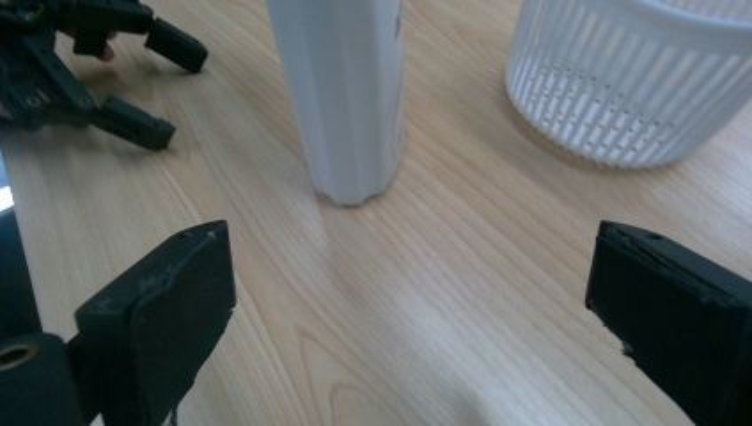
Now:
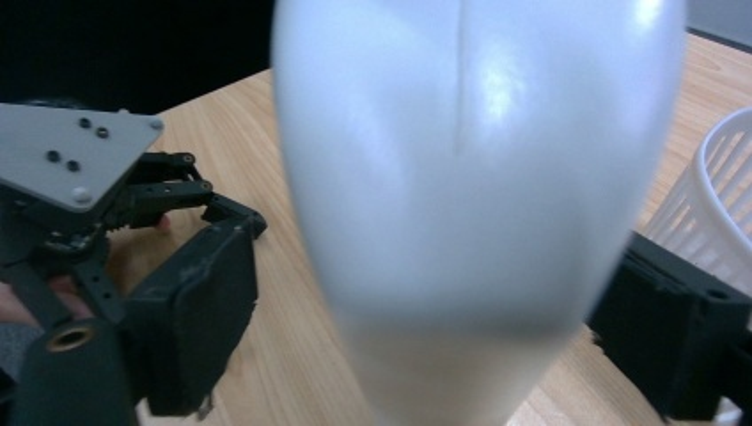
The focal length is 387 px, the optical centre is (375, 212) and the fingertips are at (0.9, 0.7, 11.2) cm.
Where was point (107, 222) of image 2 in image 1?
[49, 7]
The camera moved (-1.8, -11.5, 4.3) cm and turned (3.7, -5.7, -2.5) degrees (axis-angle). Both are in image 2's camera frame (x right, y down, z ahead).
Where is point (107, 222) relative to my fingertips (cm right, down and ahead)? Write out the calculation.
In image 1: (49, 7)
Lens distortion: small
Without the rotation = (49, 7) rotated by (-3.7, 5.7, 2.5) degrees = (126, 39)
Shift in y = 39 - 222 = -183 px
Pixels from centre = 39 - 212 = -173 px
Depth = (focal length * move down - pixels from centre * move ahead) / shift = (387 * (-11.5) - (-173) * 4.3) / (-183) = (-4450.5 - (-743.9)) / (-183) = -3706.6 / (-183) = 20.3 cm
Right of the camera = (x - centre x) * depth / focal length = (107 - 375) * 20.3 / 387 = -14.1 cm
Down from the camera = (y - centre y) * depth / focal length = (222 - 212) * 20.3 / 387 = 0.5 cm
Offset = (right, down, depth) - fingertips = (-14.1, 0.5, 20.3) - (0.9, 0.7, 11.2) = (-15.0, -0.2, 9.1) cm
Is that point where the fingertips would close? no
